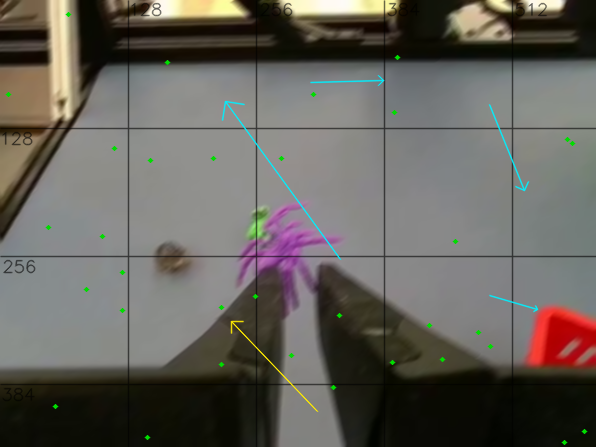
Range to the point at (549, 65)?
The point at (549, 65) sits about 451 mm away.

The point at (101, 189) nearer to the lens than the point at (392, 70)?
Yes.

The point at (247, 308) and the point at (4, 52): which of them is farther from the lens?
I think the point at (4, 52).

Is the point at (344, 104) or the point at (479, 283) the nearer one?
Pretty sure it's the point at (479, 283).

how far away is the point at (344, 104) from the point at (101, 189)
Somewhere around 241 mm.

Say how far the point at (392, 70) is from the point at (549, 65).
The distance is about 162 mm.

